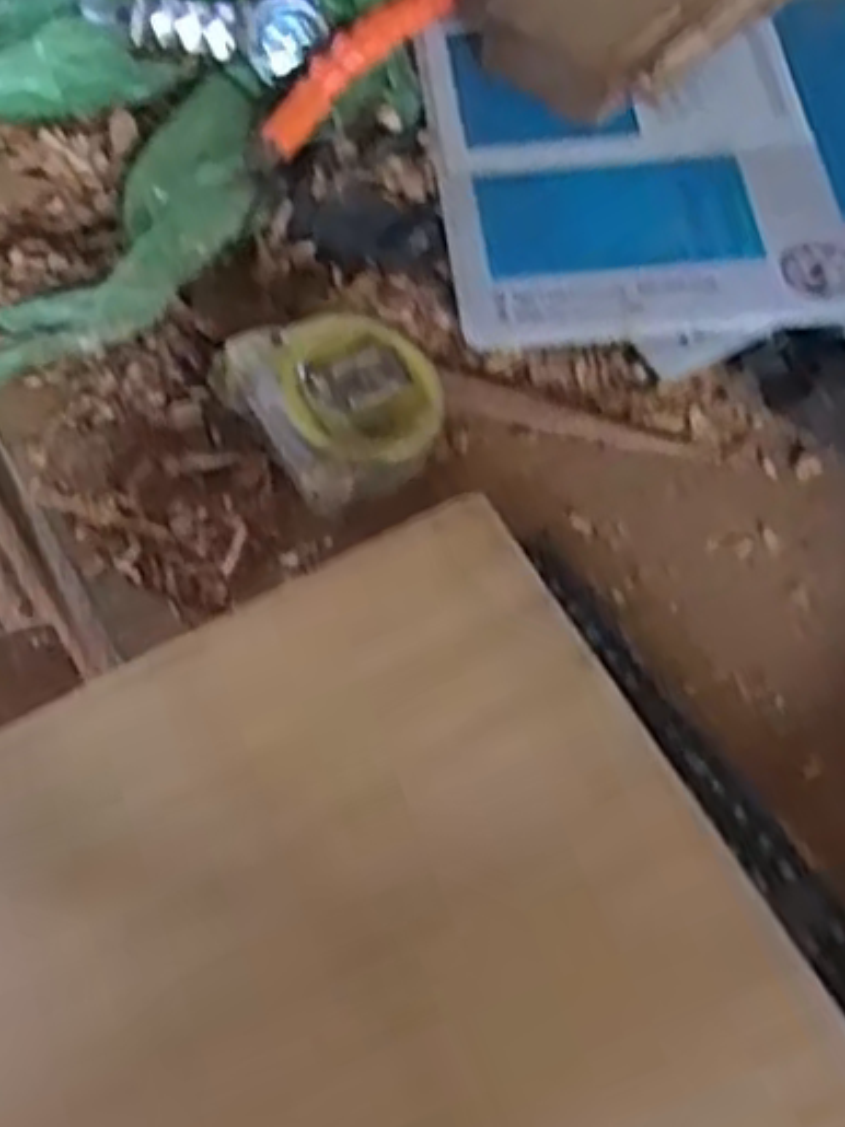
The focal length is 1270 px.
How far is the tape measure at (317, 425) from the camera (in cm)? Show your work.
Edge pixels: (260, 328), (390, 495)
Actual size ≈ 7.4 cm
Size in pixels = sqrt((390 - 260)^2 + (495 - 328)^2) = 212 px
Depth = focal length * actual size / size in pixels = 1270 * 7.4 / 212 = 44.3 cm
